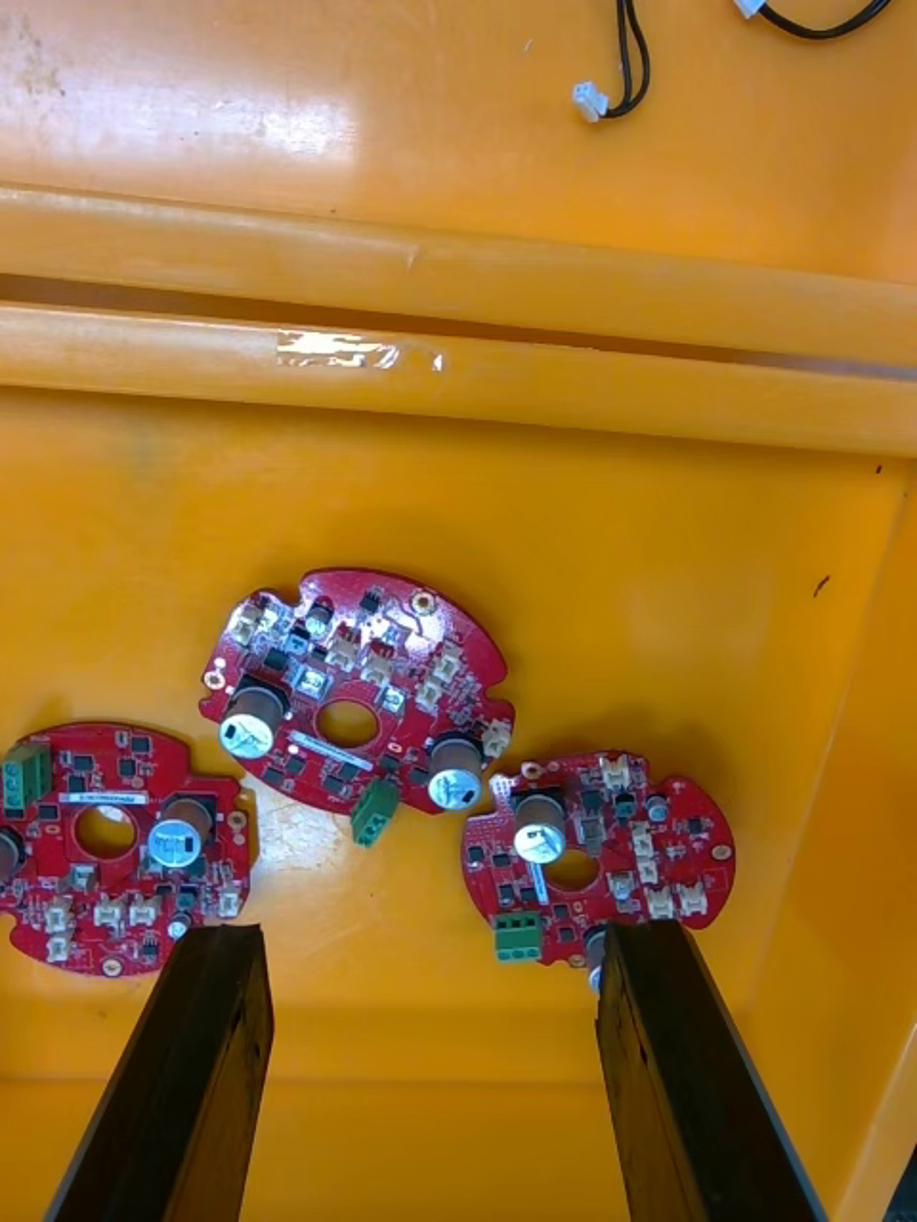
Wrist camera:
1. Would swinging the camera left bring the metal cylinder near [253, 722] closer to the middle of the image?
Yes
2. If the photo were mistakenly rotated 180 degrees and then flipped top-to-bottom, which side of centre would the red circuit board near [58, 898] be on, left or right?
Right
